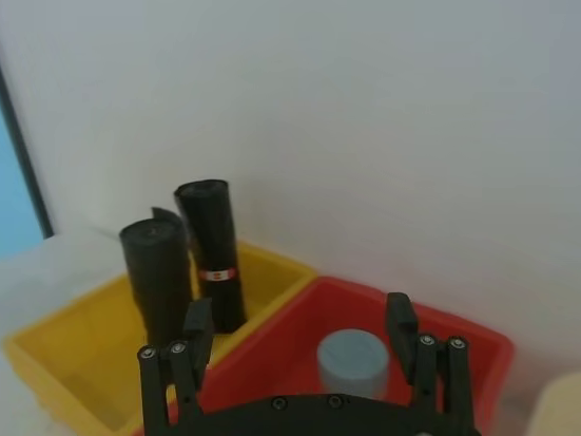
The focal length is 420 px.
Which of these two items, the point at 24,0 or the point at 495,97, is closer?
the point at 495,97

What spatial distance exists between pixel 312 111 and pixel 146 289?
20.0 cm

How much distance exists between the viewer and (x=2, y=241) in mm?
1077

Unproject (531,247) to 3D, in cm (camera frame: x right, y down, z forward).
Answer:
(17.1, 2.1, 29.5)

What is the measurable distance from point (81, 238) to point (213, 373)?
0.44m

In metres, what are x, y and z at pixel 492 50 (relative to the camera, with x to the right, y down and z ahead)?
(0.129, -0.107, 0.264)

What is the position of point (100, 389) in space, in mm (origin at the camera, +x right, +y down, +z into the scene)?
(-172, 155, 369)

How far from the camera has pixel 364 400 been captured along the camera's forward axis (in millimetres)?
111

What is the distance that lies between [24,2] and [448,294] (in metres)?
0.66

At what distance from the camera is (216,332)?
0.42 m

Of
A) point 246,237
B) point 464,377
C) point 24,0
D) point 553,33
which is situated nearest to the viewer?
point 464,377

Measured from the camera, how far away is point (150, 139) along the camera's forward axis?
50.8 centimetres

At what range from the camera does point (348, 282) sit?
1.294 feet

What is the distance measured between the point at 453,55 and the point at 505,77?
0.119ft

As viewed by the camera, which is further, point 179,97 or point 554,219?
point 179,97

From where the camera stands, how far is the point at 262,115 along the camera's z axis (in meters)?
0.39

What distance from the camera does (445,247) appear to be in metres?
0.33

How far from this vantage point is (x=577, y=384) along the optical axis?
267 mm

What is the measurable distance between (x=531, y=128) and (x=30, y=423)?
0.45m

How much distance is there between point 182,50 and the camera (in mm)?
420

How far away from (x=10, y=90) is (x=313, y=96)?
24.38 inches

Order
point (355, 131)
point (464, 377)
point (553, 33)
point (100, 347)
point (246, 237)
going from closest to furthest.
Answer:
point (464, 377) < point (553, 33) < point (355, 131) < point (100, 347) < point (246, 237)

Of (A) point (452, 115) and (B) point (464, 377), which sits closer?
(B) point (464, 377)
